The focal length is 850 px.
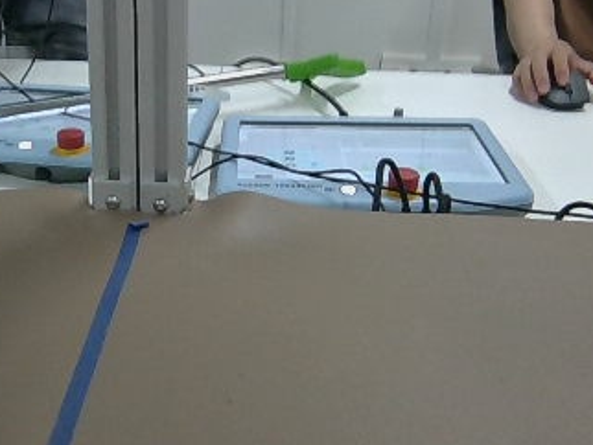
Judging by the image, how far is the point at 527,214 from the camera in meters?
0.835

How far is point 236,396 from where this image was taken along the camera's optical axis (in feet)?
1.376

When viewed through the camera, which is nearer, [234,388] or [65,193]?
[234,388]

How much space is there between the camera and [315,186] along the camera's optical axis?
813 millimetres

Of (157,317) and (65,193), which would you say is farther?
(65,193)

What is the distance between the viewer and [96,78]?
1.740 ft

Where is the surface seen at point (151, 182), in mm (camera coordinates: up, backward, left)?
(26, -564, 97)

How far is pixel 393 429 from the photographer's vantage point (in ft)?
1.334

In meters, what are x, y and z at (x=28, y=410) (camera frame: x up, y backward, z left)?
(-0.089, -0.398, 0.126)

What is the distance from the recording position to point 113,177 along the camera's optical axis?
1.844 feet

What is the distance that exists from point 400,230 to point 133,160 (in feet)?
0.608

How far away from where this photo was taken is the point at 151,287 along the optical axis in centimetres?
50.1

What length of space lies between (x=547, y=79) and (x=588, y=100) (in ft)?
0.188

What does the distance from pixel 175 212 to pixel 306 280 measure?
0.368 feet

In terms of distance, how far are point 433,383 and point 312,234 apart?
0.162 m

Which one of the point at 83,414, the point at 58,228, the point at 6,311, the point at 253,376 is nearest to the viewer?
the point at 83,414

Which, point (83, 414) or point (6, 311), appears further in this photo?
point (6, 311)

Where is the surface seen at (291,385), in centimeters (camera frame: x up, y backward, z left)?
(-8.0, -43.0, 0.3)

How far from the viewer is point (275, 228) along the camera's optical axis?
0.578 m

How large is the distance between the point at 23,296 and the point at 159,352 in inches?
3.81

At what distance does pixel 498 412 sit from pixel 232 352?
0.133 m

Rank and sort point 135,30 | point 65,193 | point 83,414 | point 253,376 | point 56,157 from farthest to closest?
point 56,157
point 65,193
point 135,30
point 253,376
point 83,414

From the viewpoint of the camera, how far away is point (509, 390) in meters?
0.438
